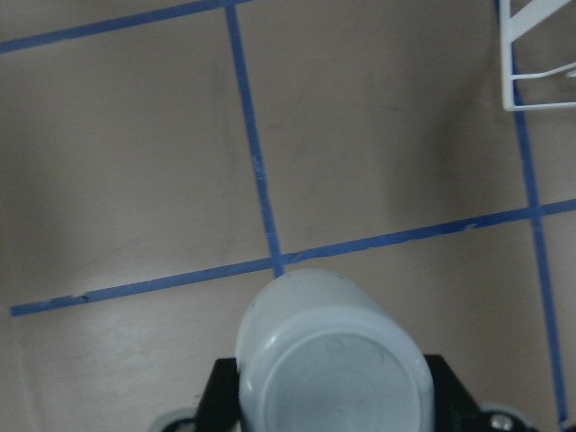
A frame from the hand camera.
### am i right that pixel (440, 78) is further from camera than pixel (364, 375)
Yep

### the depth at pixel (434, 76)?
39.0 centimetres

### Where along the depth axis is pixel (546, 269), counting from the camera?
39.5 centimetres

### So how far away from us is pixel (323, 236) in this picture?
39.9 centimetres

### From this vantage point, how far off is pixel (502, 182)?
39.3 centimetres

